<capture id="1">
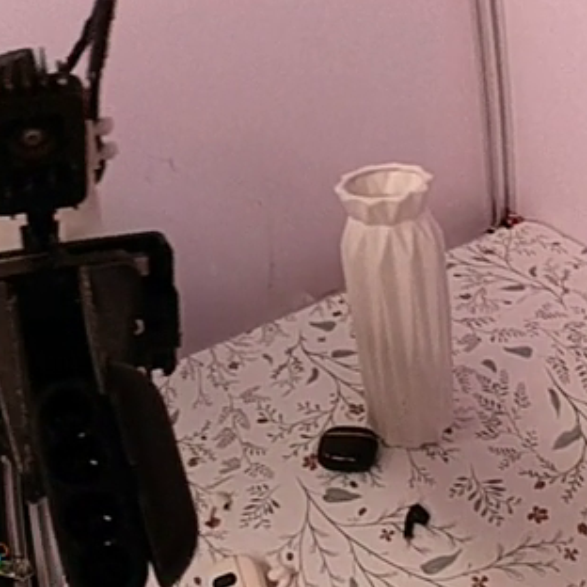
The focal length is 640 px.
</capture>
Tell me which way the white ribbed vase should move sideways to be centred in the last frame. left
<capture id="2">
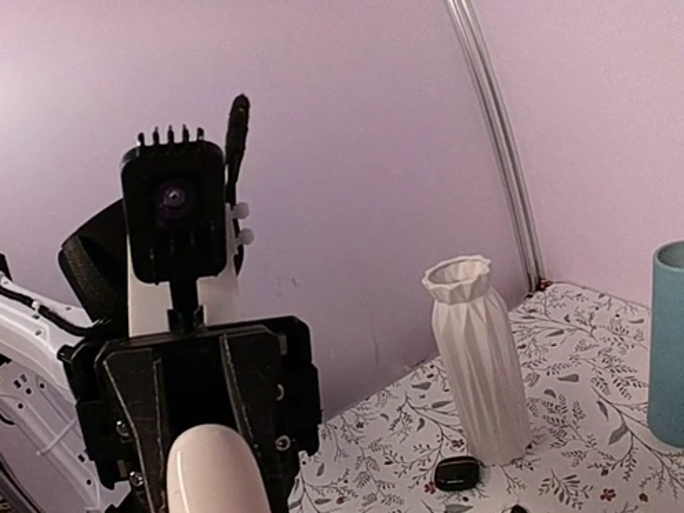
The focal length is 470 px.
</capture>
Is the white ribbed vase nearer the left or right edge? right
